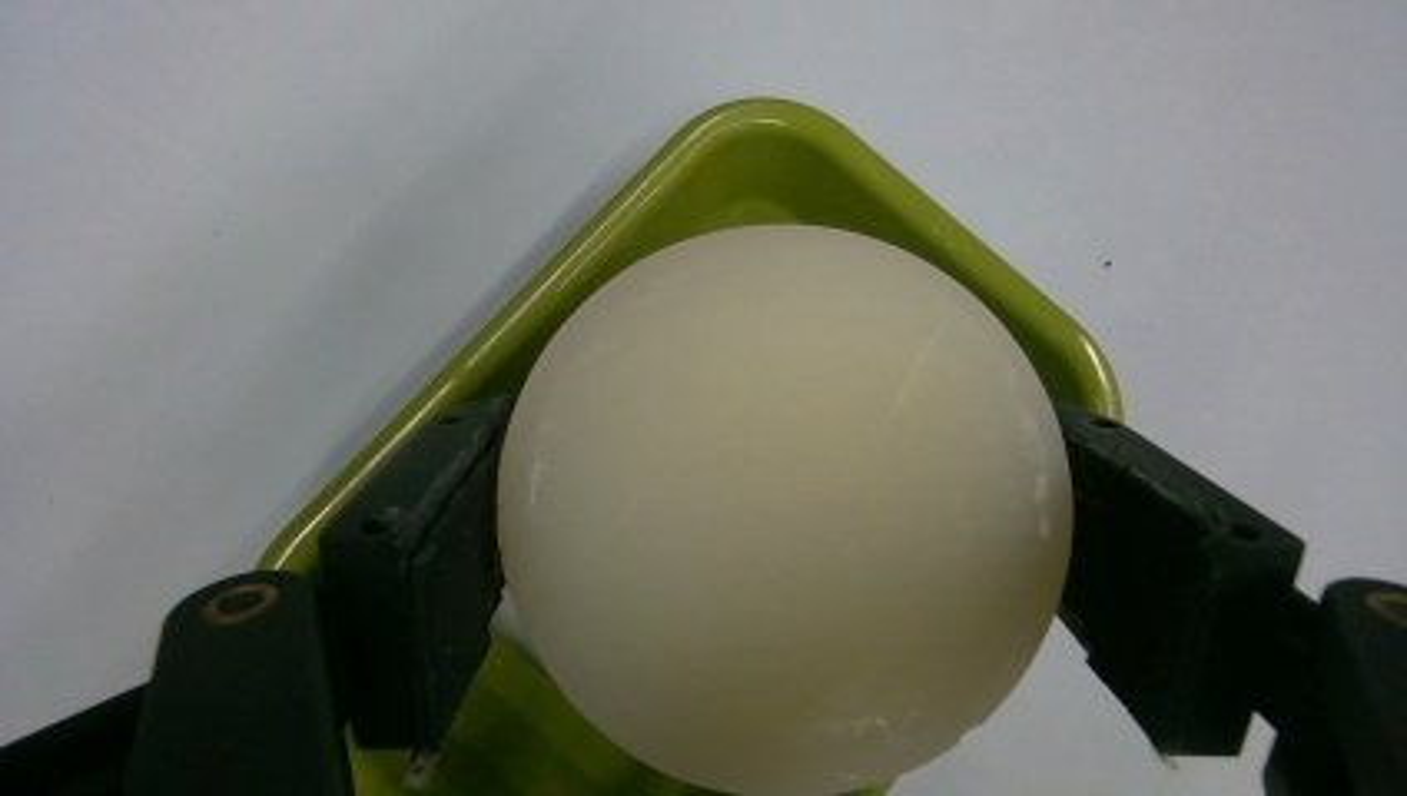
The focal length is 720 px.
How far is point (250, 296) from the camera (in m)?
0.144
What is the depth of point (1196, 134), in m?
0.179
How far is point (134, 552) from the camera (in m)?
0.133
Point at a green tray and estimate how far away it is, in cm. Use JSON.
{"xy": [758, 164], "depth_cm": 13.2}
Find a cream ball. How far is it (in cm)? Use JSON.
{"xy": [784, 472], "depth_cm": 7.4}
